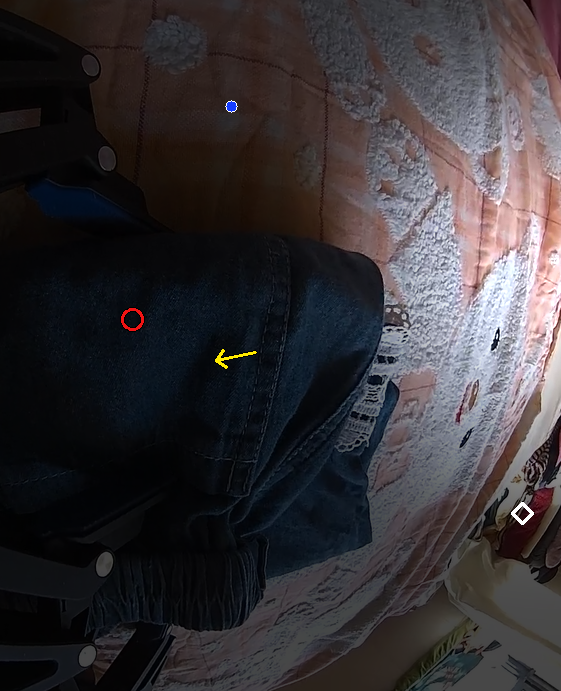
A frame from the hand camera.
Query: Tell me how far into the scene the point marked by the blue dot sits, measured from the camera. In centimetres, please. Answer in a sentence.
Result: The estimated depth of the point marked by the blue dot from the camera is 10.3 cm.
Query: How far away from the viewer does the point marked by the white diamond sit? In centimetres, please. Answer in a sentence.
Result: The range from the camera to the point marked by the white diamond is 132.2 cm.
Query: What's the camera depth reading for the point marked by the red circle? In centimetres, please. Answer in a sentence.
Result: Measured from the camera, the point marked by the red circle is 8.1 cm away.
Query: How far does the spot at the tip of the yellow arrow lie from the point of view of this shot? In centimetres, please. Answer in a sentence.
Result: Measured from the camera, the spot at the tip of the yellow arrow is 9.3 cm away.
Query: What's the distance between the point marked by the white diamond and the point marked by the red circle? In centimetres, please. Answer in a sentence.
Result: In the real scene, the point marked by the white diamond and the point marked by the red circle are separated by 198.0 cm, point to point.
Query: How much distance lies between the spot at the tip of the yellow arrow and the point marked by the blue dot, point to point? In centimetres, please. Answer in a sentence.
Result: The vector from the spot at the tip of the yellow arrow to the point marked by the blue dot has a length of 9.0 cm.
